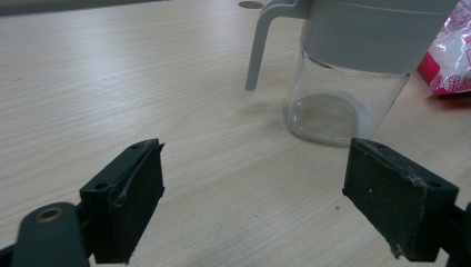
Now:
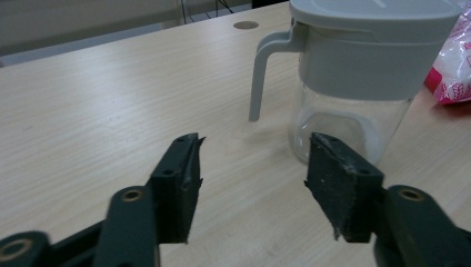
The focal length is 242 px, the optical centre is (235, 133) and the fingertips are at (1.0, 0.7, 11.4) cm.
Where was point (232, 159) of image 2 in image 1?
[225, 126]
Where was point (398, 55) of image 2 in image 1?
[401, 25]
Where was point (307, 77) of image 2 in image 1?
[307, 45]
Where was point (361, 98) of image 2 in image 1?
[361, 68]
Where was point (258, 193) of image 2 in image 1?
[248, 159]
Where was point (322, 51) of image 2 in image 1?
[327, 14]
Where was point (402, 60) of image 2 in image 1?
[404, 31]
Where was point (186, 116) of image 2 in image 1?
[182, 83]
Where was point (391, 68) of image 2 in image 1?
[392, 39]
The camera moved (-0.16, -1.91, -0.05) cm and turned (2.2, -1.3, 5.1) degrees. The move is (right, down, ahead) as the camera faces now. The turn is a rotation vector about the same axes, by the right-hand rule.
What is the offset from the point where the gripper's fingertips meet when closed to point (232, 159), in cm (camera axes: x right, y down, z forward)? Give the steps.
Match in image 1: (225, 126)
Lens distortion: small
With the camera's turn undone = (225, 126) rotated by (-2.2, 1.3, -5.1) degrees = (230, 136)
Shift in y = 136 - 159 = -23 px
Pixels from centre = 136 - 133 = 3 px
Depth = (focal length × move down - pixels from centre × move ahead) / shift = (242 × (-1.91) - 3 × (-0.05)) / (-23) = (-462.22 - (-0.15)) / (-23) = -462.07 / (-23) = 20.1 cm
Right of the camera = (x - centre x) × depth / focal length = (232 - 235) × 20.1 / 242 = -0.2 cm
Down from the camera = (y - centre y) × depth / focal length = (159 - 133) × 20.1 / 242 = 2.2 cm
From the fingertips = (right, down, depth) - fingertips = (-0.2, 2.2, 20.1) - (1.0, 0.7, 11.4) = (-1.2, 1.5, 8.7) cm
If I closed now, would that point be between the fingertips? no
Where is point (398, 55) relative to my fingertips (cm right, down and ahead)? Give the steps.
Match in image 1: (401, 25)
Lens distortion: small
With the camera's turn undone = (401, 25) rotated by (-2.2, 1.3, -5.1) degrees = (396, 20)
Shift in y = 20 - 55 = -35 px
Pixels from centre = 20 - 133 = -113 px
Depth = (focal length × move down - pixels from centre × move ahead) / shift = (242 × (-1.91) - (-113) × (-0.05)) / (-35) = (-462.22 - 5.65) / (-35) = -467.87 / (-35) = 13.4 cm
Right of the camera = (x - centre x) × depth / focal length = (398 - 235) × 13.4 / 242 = 9.0 cm
Down from the camera = (y - centre y) × depth / focal length = (55 - 133) × 13.4 / 242 = -4.3 cm
From the fingertips = (right, down, depth) - fingertips = (9.0, -4.3, 13.4) - (1.0, 0.7, 11.4) = (8.0, -5.0, 2.0) cm
If I closed now, would that point be between the fingertips? no
